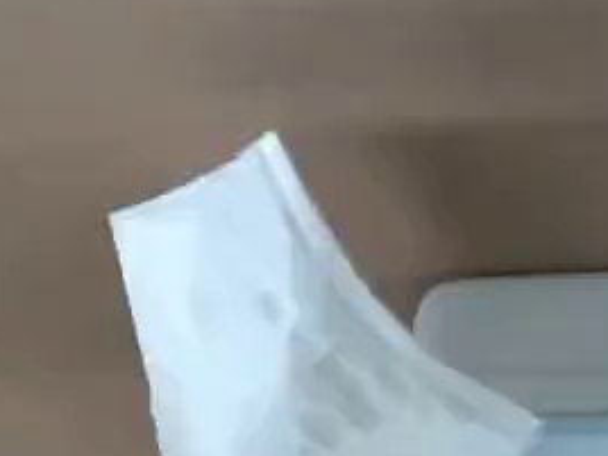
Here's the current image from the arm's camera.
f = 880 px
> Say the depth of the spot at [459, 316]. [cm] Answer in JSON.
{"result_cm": 35.1}
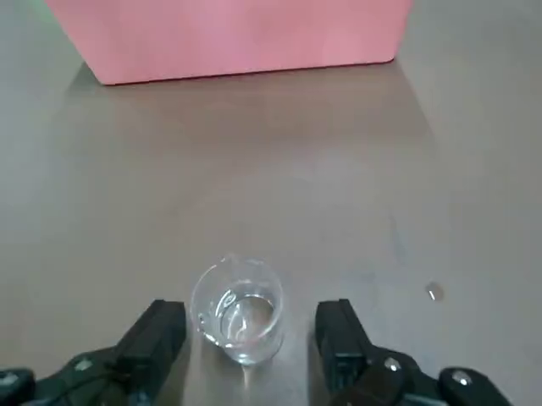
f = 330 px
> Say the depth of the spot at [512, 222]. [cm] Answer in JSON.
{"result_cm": 20.0}
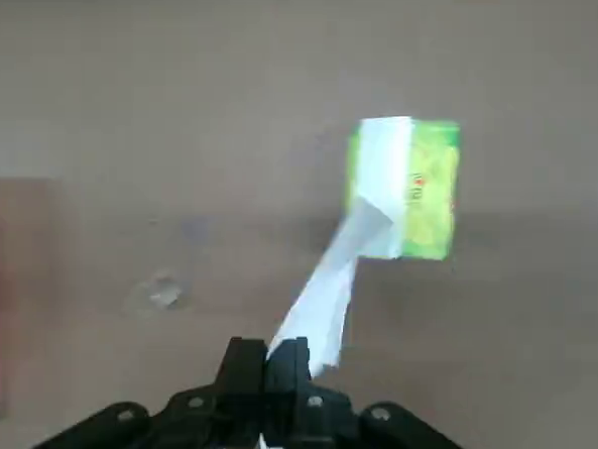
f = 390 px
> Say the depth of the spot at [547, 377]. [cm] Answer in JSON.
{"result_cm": 42.4}
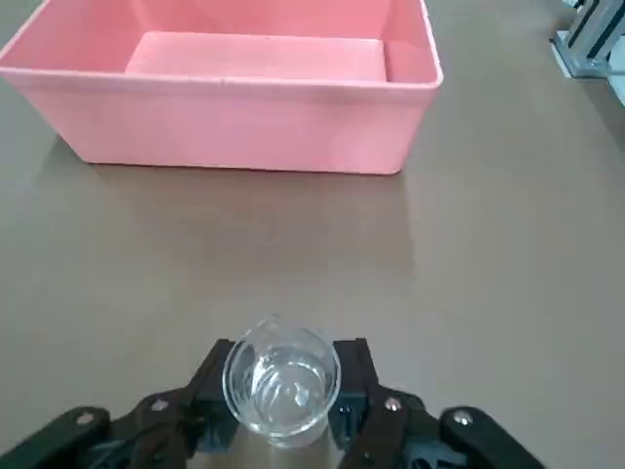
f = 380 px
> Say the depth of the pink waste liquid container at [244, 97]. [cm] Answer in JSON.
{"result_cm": 27.2}
